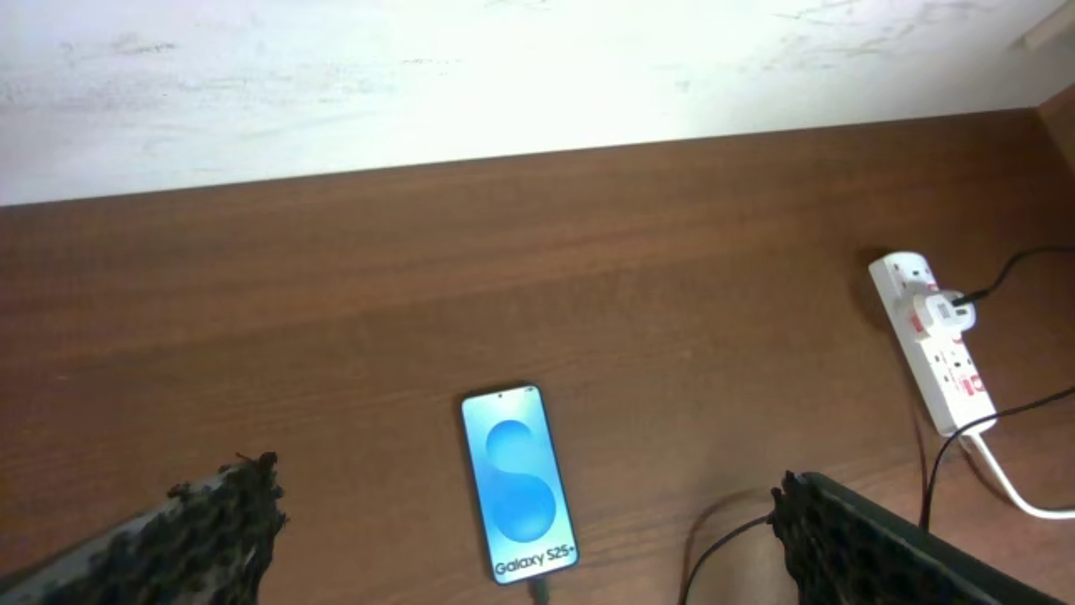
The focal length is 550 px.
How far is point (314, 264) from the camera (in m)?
0.514
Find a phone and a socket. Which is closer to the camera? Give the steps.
Phone: pixel (506, 426), depth ≈ 48.9 cm
Socket: pixel (938, 355), depth ≈ 59.0 cm
Depths: 48.9 < 59.0
Closer: phone
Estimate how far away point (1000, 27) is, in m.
0.595
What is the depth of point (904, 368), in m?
0.607
